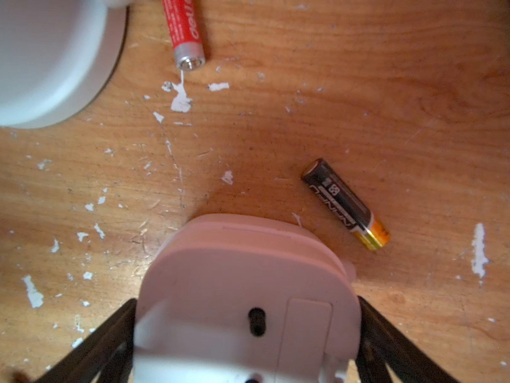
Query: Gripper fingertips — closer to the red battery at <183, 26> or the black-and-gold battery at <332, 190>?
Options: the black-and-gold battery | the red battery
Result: the black-and-gold battery
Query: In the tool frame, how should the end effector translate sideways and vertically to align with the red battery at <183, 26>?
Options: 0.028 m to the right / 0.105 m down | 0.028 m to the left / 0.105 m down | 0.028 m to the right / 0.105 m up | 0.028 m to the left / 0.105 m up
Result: 0.028 m to the left / 0.105 m up
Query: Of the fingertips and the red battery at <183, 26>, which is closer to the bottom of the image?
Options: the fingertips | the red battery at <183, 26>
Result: the fingertips
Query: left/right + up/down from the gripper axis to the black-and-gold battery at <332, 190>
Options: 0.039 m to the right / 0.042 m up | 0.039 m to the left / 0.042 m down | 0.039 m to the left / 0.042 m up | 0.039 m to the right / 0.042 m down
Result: 0.039 m to the right / 0.042 m up
